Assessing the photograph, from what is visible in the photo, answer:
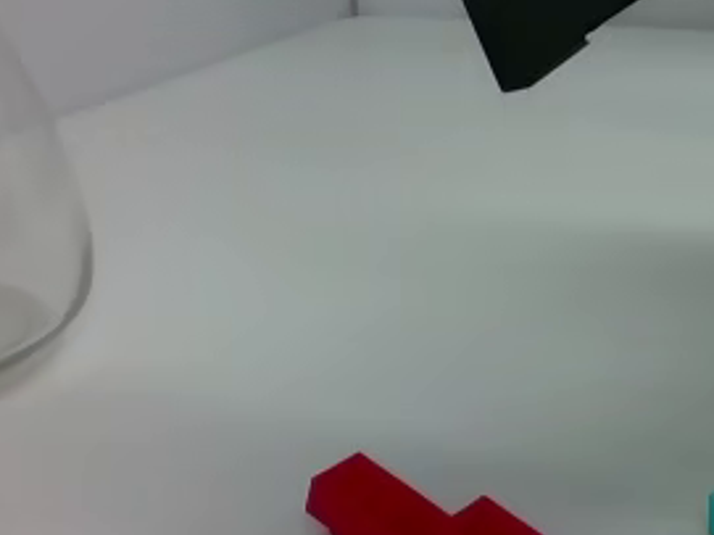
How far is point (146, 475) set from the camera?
0.374m

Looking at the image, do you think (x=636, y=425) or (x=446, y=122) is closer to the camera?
(x=636, y=425)

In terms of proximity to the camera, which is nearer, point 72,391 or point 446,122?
point 72,391

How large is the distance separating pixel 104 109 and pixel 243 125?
3.04 inches

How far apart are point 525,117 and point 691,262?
0.648 feet

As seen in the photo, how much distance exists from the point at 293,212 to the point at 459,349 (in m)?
0.145

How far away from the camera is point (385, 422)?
39.4cm

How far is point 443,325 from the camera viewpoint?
17.87 inches

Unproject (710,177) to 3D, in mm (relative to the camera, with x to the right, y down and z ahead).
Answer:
(128, -33, 577)

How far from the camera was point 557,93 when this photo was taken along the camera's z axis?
71.3 cm

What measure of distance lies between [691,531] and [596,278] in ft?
0.528

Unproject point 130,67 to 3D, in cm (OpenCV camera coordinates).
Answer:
(-10.5, -9.3, 75.7)

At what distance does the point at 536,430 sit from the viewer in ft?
1.258

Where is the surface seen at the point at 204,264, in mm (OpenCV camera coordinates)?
(-49, -1, 518)

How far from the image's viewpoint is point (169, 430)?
1.304 ft

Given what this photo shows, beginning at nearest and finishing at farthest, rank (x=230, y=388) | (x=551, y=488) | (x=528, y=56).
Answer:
(x=528, y=56) → (x=551, y=488) → (x=230, y=388)

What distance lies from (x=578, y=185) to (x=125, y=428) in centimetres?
23.3

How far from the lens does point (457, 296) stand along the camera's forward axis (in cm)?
47.4

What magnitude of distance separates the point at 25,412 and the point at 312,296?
4.00 inches

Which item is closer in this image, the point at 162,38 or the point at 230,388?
the point at 230,388

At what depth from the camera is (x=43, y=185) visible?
451 mm

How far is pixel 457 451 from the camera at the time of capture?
1.231 ft

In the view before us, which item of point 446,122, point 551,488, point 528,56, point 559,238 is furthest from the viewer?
point 446,122
